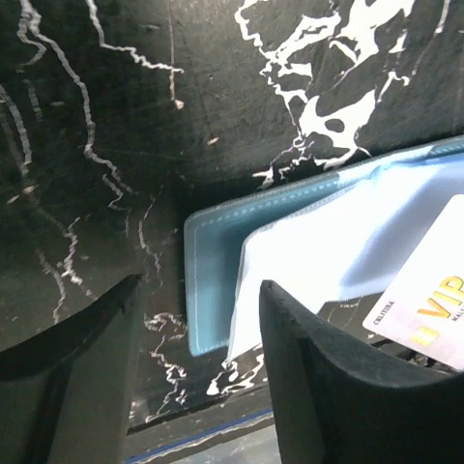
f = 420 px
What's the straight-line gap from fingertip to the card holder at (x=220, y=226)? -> 2.2 cm in a straight line.
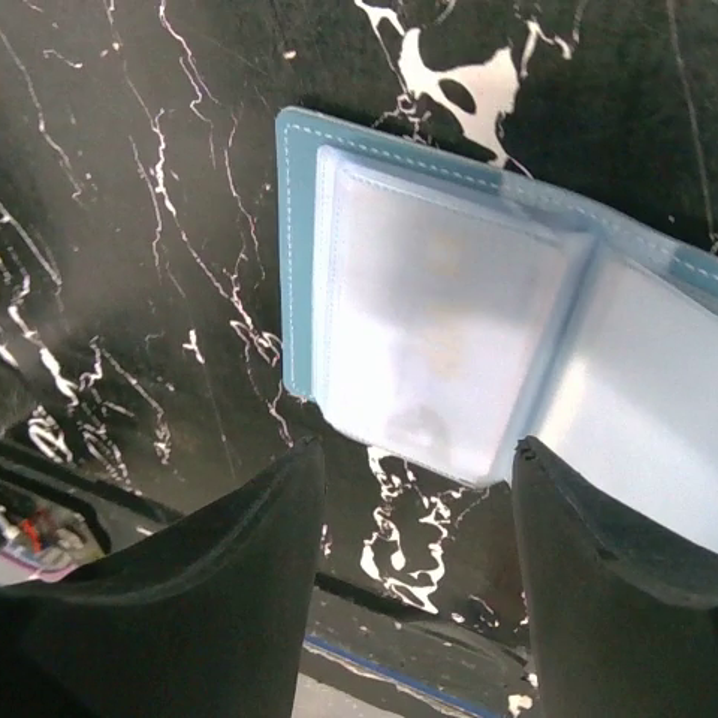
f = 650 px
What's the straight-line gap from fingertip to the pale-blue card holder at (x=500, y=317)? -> 4.0 cm in a straight line.
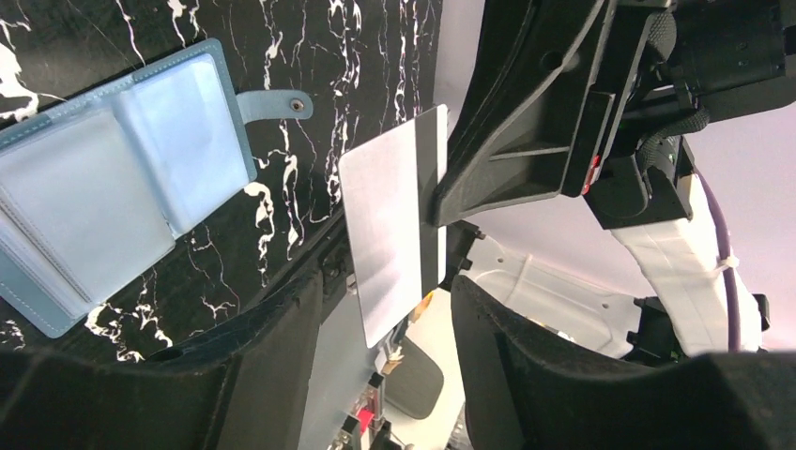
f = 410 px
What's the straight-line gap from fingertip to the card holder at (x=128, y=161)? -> 15.7 cm in a straight line.
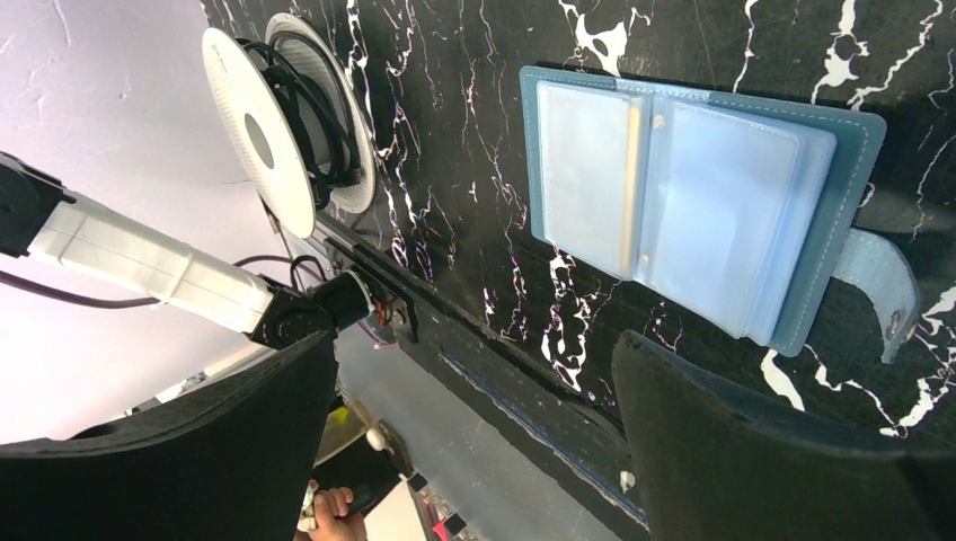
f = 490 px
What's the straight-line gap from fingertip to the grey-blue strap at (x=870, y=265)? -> 14.7 cm in a straight line.
